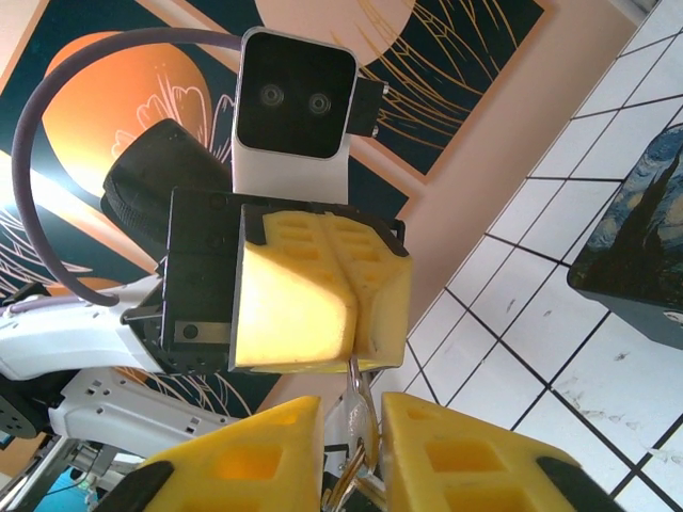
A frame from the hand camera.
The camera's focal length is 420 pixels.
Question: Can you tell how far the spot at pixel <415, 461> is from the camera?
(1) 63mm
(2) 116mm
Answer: (1)

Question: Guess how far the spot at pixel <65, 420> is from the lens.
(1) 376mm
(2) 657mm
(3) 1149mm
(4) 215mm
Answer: (1)

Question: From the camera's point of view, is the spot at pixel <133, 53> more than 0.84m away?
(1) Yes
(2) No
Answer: (2)

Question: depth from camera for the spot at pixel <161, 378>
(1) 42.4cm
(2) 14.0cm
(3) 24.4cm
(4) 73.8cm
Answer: (4)

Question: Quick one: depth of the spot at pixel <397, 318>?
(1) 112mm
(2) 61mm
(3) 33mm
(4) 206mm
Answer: (1)

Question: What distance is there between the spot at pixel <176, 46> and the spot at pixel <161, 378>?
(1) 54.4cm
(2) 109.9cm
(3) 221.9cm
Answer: (1)

